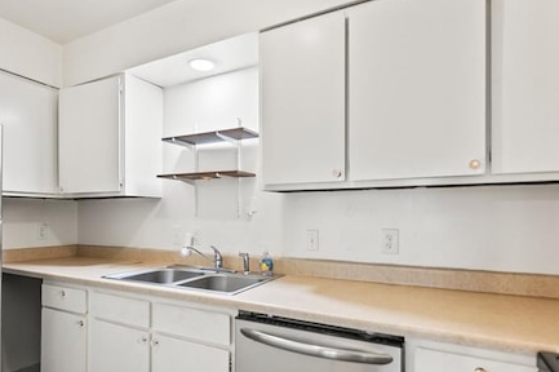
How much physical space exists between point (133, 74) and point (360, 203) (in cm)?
169

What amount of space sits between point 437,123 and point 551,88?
360mm

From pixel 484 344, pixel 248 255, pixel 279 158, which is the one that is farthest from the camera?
pixel 248 255

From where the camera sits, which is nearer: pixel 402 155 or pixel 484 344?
pixel 484 344

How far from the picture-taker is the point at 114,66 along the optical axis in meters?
2.39

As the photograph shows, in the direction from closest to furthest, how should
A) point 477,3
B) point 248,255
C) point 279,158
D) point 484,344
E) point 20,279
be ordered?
point 484,344, point 477,3, point 279,158, point 248,255, point 20,279

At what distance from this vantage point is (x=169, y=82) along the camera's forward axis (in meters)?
2.46

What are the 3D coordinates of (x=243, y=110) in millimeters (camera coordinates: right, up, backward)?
(-235, 467, -2232)

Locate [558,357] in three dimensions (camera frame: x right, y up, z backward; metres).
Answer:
(0.70, -0.44, -0.87)

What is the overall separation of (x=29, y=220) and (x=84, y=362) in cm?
134

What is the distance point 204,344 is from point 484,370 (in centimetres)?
102

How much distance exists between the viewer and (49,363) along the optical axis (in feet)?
6.21

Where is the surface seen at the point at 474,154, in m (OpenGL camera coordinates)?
(0.73, 0.11, -1.34)

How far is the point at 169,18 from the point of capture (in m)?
2.18

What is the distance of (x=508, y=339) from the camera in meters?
0.94

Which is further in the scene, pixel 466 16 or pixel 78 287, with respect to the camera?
pixel 78 287

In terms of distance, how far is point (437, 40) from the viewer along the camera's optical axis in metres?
1.43

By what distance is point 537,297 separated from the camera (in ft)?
4.68

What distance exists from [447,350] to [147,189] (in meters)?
2.01

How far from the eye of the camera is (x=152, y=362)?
1531 mm

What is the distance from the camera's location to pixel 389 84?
1.51 metres

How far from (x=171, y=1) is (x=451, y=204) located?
1.97 metres
